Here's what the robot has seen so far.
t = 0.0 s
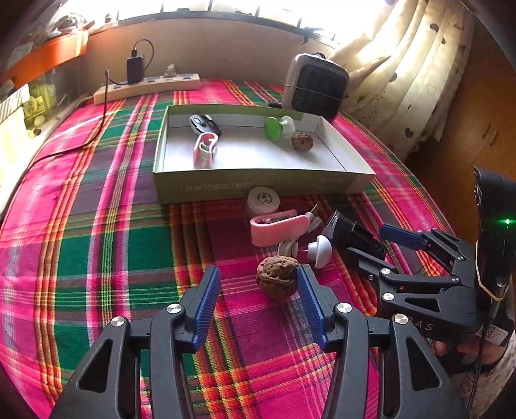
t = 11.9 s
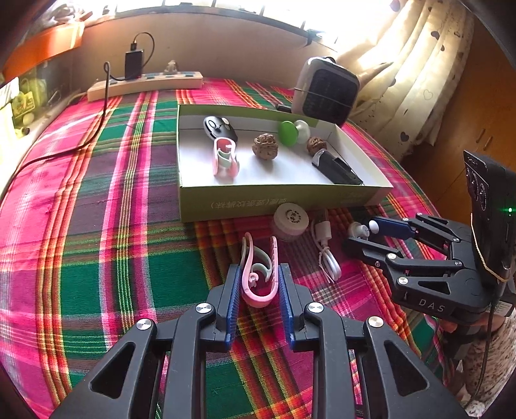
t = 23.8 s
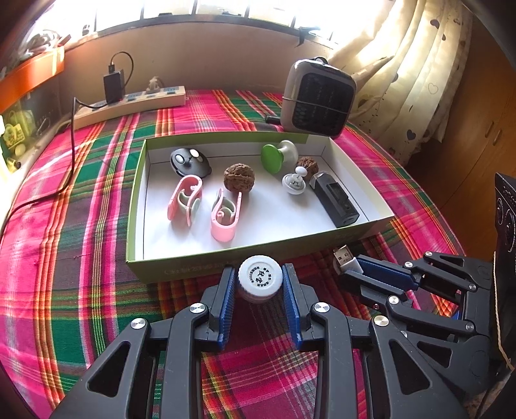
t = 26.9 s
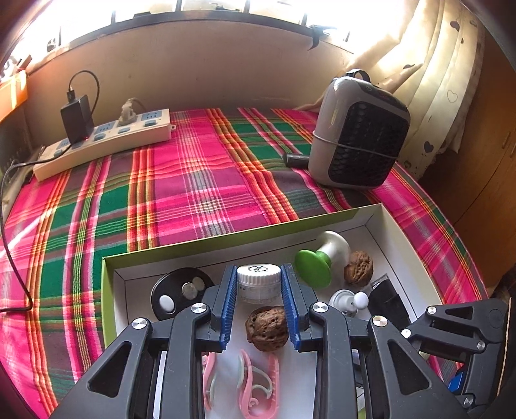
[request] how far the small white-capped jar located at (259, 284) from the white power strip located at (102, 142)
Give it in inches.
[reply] 10.7 inches.
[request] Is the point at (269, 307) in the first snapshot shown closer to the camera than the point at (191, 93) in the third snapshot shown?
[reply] Yes.
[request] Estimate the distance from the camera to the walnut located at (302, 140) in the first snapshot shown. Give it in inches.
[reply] 9.6 inches.
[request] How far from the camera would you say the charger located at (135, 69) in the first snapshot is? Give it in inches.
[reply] 10.8 inches.
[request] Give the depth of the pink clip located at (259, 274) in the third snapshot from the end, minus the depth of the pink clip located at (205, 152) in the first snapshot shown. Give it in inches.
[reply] -2.6 inches.
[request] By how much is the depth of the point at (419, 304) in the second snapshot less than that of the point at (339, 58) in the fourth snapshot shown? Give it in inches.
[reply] 10.4 inches.
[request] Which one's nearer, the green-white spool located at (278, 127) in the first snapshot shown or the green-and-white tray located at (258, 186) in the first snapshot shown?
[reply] The green-and-white tray.
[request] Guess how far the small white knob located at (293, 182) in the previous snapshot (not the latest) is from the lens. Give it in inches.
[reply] 7.9 inches.
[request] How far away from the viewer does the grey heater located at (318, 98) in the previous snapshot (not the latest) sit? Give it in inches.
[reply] 10.0 inches.
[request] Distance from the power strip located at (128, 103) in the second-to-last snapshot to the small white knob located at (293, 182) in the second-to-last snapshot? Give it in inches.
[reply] 13.4 inches.
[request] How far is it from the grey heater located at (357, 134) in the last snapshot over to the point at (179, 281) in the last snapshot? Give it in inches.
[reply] 7.9 inches.
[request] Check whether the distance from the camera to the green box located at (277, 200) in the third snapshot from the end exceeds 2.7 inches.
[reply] Yes.
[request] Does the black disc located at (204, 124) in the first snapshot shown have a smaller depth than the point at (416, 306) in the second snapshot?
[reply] No.
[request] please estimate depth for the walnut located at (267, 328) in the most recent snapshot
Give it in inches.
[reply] 3.8 inches.
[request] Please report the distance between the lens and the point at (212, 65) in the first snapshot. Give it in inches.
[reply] 17.4 inches.
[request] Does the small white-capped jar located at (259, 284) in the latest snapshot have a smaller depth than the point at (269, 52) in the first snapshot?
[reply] Yes.
